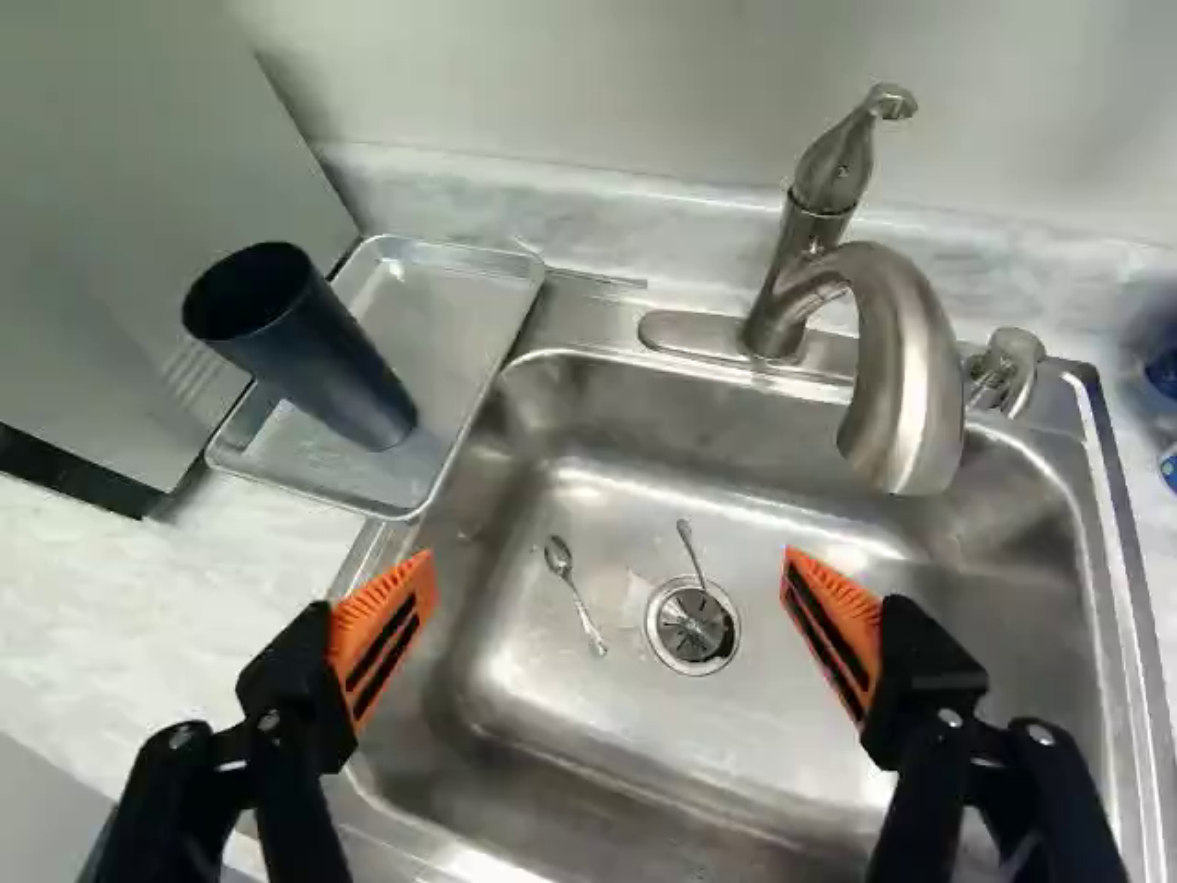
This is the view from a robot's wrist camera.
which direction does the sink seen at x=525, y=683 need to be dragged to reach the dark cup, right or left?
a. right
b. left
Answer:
b
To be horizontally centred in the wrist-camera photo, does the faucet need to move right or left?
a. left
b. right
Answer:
a
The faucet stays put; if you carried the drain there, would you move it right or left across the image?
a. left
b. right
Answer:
b
